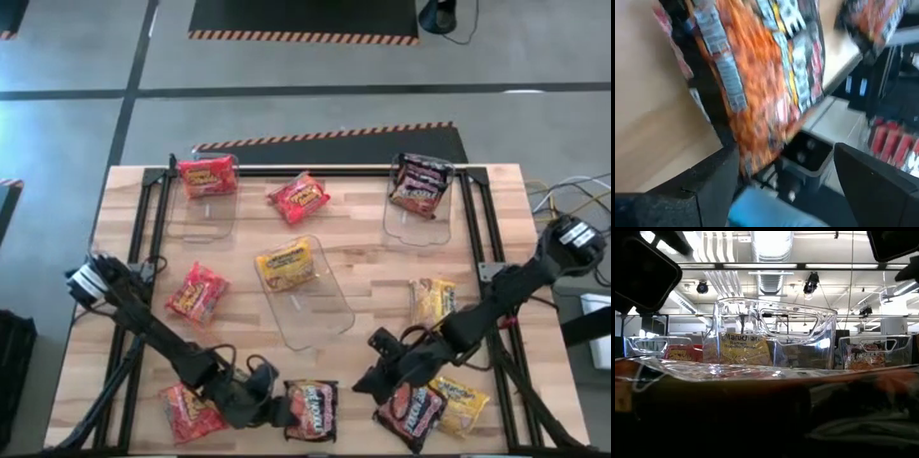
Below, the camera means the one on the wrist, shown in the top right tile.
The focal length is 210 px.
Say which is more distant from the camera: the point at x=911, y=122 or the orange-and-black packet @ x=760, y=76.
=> The point at x=911, y=122.
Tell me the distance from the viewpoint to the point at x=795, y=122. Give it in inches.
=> Roughly 6.0 inches.
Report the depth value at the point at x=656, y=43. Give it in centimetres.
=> Roughly 9.2 centimetres.
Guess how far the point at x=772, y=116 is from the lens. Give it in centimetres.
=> Roughly 12.2 centimetres.
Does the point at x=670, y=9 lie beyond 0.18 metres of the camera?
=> No.
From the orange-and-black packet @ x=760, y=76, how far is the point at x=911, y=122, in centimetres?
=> Roughly 59.1 centimetres.
